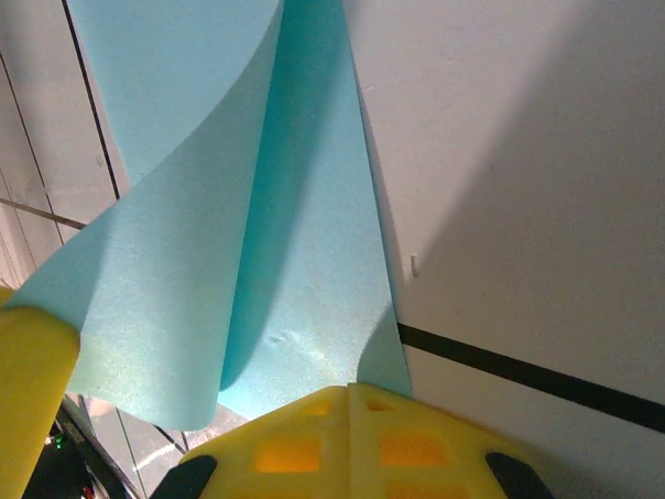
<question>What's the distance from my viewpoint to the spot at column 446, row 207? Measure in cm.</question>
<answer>6.4 centimeters</answer>
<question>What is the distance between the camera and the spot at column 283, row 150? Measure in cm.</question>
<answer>8.5 centimeters</answer>
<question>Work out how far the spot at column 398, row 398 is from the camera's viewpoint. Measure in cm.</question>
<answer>8.1 centimeters</answer>
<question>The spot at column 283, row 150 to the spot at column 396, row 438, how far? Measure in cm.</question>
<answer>5.6 centimeters</answer>
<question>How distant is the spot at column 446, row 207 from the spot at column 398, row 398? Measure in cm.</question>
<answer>3.8 centimeters</answer>
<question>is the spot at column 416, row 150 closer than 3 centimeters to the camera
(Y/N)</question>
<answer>N</answer>
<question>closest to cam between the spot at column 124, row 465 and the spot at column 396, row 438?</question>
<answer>The spot at column 396, row 438</answer>
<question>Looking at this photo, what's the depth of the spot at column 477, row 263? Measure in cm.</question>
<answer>6.3 centimeters</answer>
